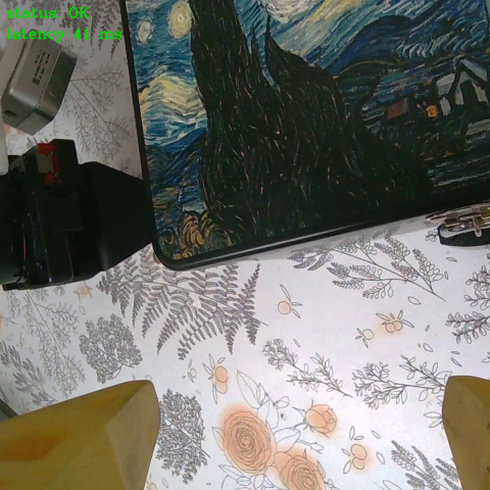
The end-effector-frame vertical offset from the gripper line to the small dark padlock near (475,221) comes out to 2.4 cm up.
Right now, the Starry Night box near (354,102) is 8.6 cm from the gripper tips.
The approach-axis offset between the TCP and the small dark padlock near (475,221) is 5.0 cm.
